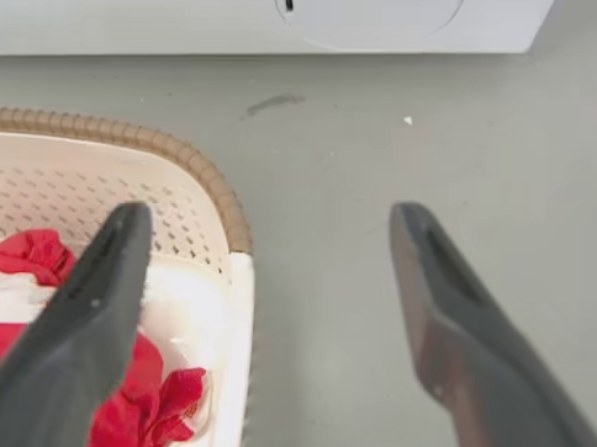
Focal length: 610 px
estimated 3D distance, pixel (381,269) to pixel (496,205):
9.5 cm
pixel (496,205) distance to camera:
44.4 cm
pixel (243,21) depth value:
42.1 cm
